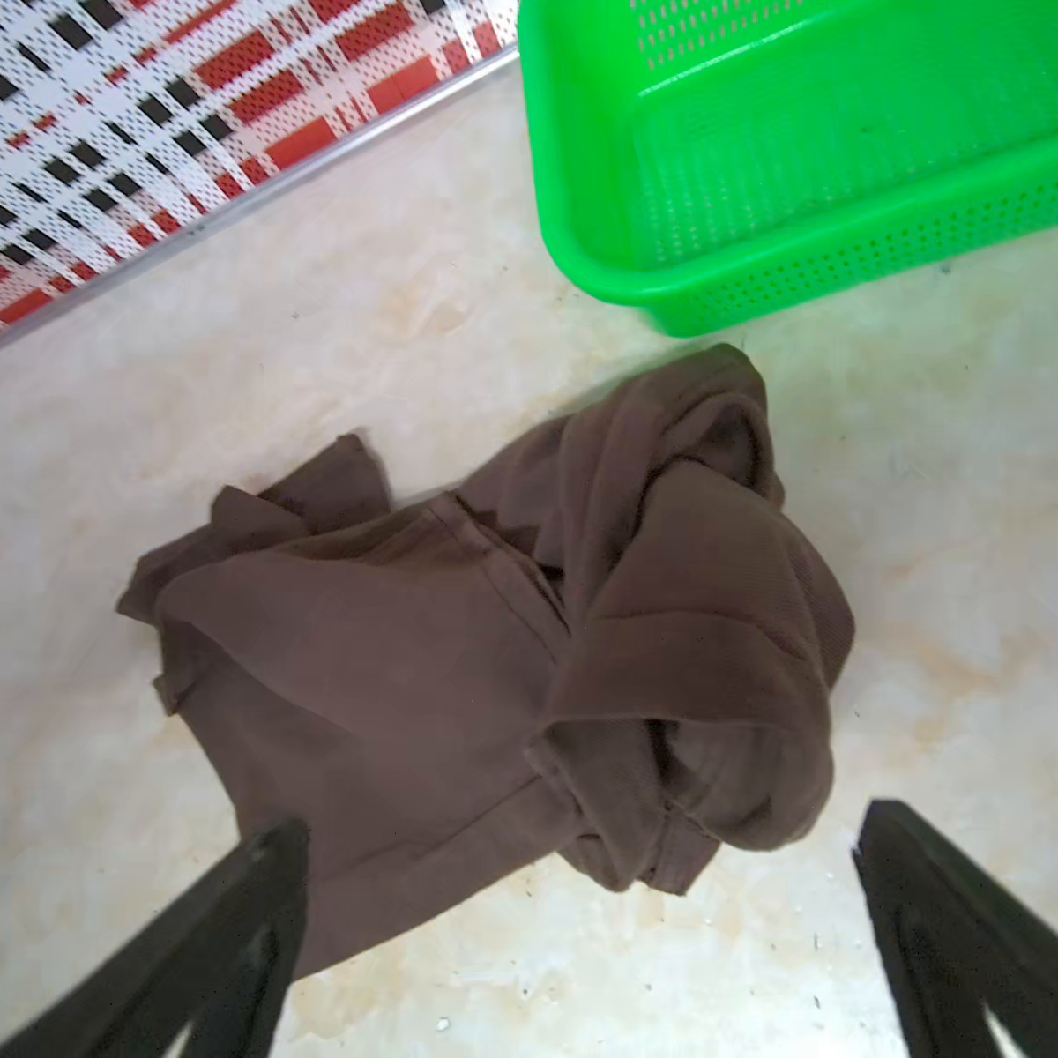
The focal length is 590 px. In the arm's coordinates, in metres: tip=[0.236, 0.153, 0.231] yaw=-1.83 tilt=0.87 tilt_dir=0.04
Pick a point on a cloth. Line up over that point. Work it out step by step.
Cloth: at (515, 670)
Going straight down, the gripper lands at: (699, 805)
Error right in the picture ~ -0.075 m
Error up in the picture ~ 0.047 m
Picture right, in the arm's axes = (cos(yaw), sin(yaw)) = (cos(-1.83), sin(-1.83)) = (-0.256, -0.967)
Picture up, in the arm's axes = (-sin(yaw), cos(yaw)) = (0.967, -0.256)
Move = error right * picture right + error up * picture up = -0.075 * (-0.256, -0.967) + 0.047 * (0.967, -0.256) = (0.065, 0.060) m
Goal = tip + move = (0.236, 0.153) + (0.065, 0.060) = (0.301, 0.213) m
Distance to move = sqrt(0.065**2 + 0.060**2) = 0.088 m
Already lined up (within 0.02 m)? 0.088 >= 0.02, so no
